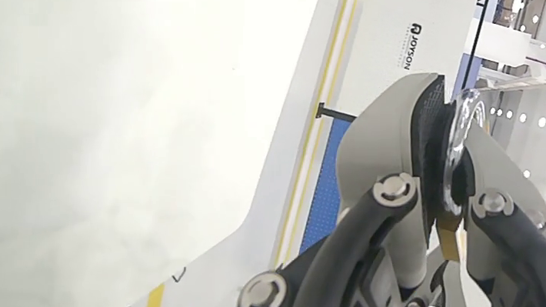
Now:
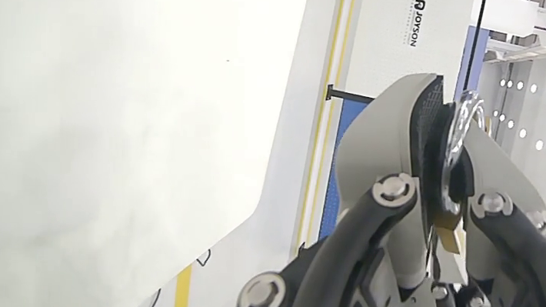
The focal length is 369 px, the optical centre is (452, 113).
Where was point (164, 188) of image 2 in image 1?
[155, 193]
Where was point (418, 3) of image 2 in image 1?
[414, 27]
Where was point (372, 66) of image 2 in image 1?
[365, 87]
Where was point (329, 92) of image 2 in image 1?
[320, 110]
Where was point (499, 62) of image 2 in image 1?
[490, 90]
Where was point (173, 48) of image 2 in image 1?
[180, 51]
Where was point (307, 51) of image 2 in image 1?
[300, 68]
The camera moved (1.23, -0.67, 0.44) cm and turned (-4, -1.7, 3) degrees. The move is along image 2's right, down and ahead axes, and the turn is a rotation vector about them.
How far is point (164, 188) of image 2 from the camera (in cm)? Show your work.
Match in image 1: (155, 193)
Lens distortion: too large to triangulate
Depth ≈ 35.6 cm
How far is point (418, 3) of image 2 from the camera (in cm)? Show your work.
Match in image 1: (414, 27)
Lens distortion: small
With the camera's turn undone = (414, 27) rotated by (4, 1.7, -3) degrees = (419, 2)
Shift in x = 419 − 418 = 1 px, too small to triangulate
Depth ≈ 310.6 cm
